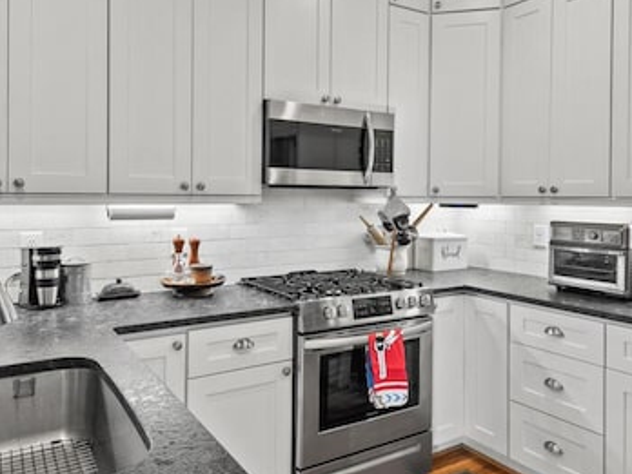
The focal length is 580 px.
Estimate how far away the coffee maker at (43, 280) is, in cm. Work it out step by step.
Opposite edges: (40, 246), (40, 308)
True size ≈ 24.9 cm
Apparent size = 308 - 246 = 62 px
Depth = focal length · true size / apparent size = 580 · 24.9 / 62 = 232.9 cm
